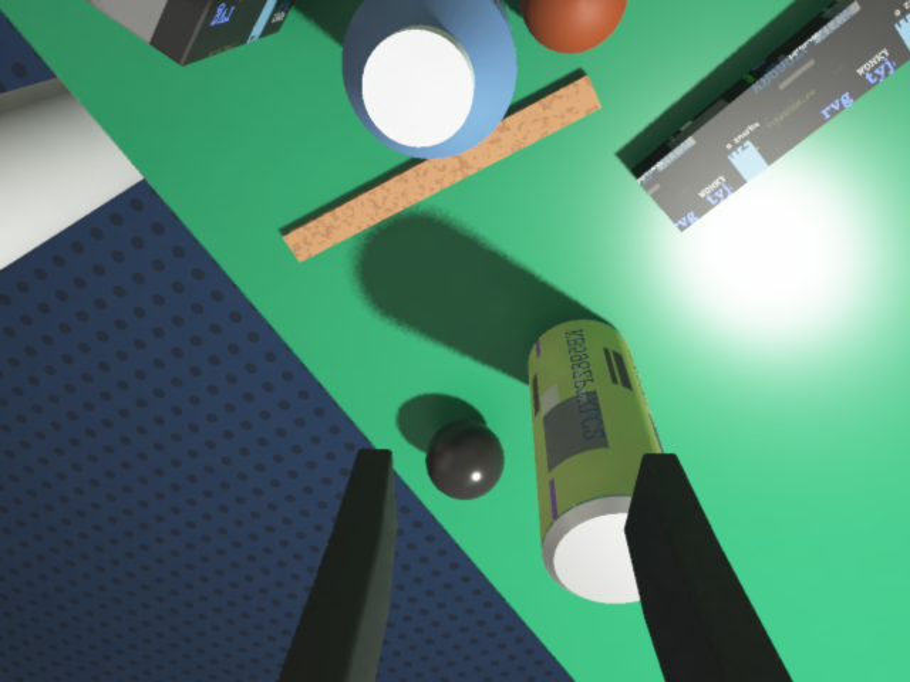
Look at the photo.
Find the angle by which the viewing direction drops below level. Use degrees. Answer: 60°
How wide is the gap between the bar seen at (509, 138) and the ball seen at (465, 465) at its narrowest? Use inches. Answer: 4.4 inches
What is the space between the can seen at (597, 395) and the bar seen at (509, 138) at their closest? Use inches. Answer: 3.4 inches
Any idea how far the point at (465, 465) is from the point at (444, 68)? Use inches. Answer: 8.3 inches
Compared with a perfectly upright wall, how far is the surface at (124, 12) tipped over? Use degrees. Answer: 90°
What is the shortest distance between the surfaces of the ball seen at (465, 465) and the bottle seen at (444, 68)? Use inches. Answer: 6.1 inches
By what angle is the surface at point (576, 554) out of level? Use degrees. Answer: 0°
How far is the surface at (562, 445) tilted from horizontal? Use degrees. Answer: 90°
